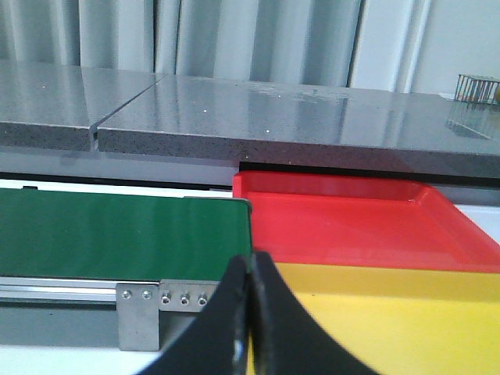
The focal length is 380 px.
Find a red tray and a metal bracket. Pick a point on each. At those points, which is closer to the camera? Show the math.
Red tray: at (318, 219), depth ≈ 56.2 cm
Metal bracket: at (136, 298), depth ≈ 30.5 cm
Comparison: 30.5 < 56.2
Answer: metal bracket
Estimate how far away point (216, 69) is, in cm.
123.9
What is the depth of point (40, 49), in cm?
119.0
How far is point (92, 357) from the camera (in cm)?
31.7
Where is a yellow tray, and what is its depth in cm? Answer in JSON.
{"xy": [407, 322], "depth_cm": 37.7}
